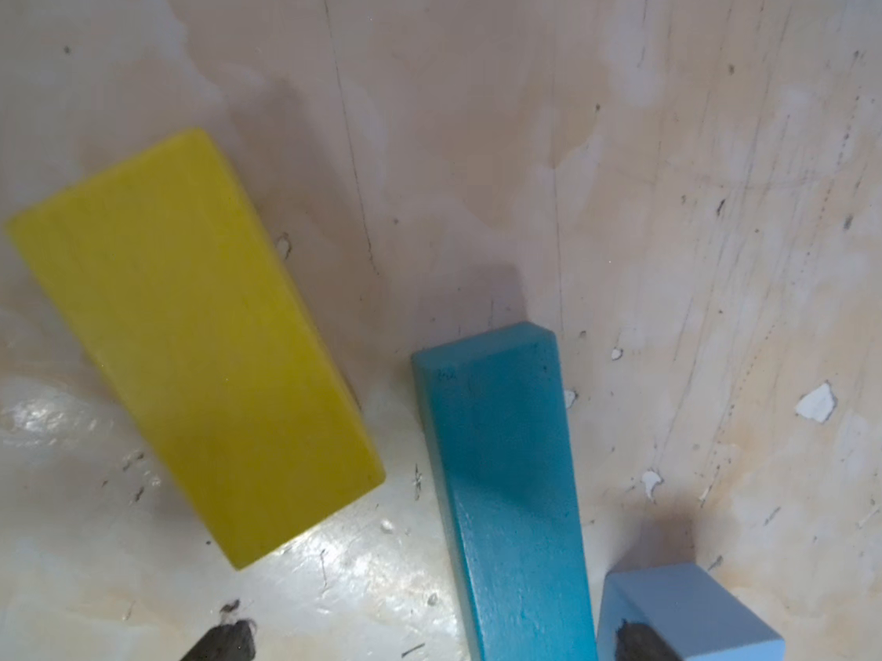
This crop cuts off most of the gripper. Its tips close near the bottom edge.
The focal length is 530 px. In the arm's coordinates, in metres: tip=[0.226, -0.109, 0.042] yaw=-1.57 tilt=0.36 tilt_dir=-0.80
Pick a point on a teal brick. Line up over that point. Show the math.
Teal brick: pixel (510, 529)
Going straight down, the gripper lands at: (386, 554)
Gap right in the image ~ 0.025 m
Gap up in the image ~ 0.011 m
Image right, in the arm's axes = (cos(yaw), sin(yaw)) = (cos(-1.57), sin(-1.57)) = (0.001, -1.000)
Image up, in the arm's axes = (-sin(yaw), cos(yaw)) = (1.000, 0.001)
Move = gap right * image right + gap up * image up = 0.025 * (0.001, -1.000) + 0.011 * (1.000, 0.001) = (0.011, -0.025) m
Goal = tip + move = (0.226, -0.109) + (0.011, -0.025) = (0.237, -0.134) m
Length of the move = sqrt(0.011**2 + (-0.025)**2) = 0.027 m
Lined up to begin with (within 0.02 m)? 0.027 >= 0.02, so no
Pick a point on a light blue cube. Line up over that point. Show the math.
Light blue cube: pixel (715, 643)
Going straight down, the gripper lands at: (386, 554)
Gap right in the image ~ 0.072 m
Gap up in the image ~ -0.017 m
Image right, in the arm's axes = (cos(yaw), sin(yaw)) = (cos(-1.57), sin(-1.57)) = (0.001, -1.000)
Image up, in the arm's axes = (-sin(yaw), cos(yaw)) = (1.000, 0.001)
Move = gap right * image right + gap up * image up = 0.072 * (0.001, -1.000) + (-0.017) * (1.000, 0.001) = (-0.017, -0.072) m
Goal = tip + move = (0.226, -0.109) + (-0.017, -0.072) = (0.209, -0.181) m
Length of the move = sqrt((-0.017)**2 + (-0.072)**2) = 0.074 m
Lined up to begin with (within 0.02 m)? 0.074 >= 0.02, so no
